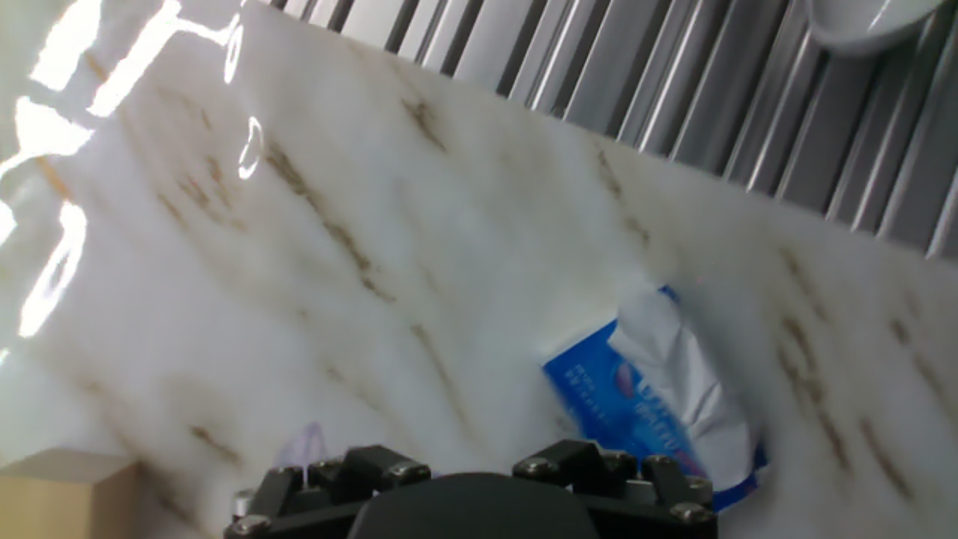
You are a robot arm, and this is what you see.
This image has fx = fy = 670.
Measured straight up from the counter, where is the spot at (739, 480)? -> It's 4.8 centimeters up.
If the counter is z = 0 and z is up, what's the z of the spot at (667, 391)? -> Its height is 5.9 centimeters.
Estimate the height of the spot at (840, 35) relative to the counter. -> Its height is 3.4 centimeters.
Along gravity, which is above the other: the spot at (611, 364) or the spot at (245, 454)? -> It's the spot at (611, 364).
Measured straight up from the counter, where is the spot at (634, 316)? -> Its height is 5.8 centimeters.
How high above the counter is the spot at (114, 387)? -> It's 0.0 centimeters up.
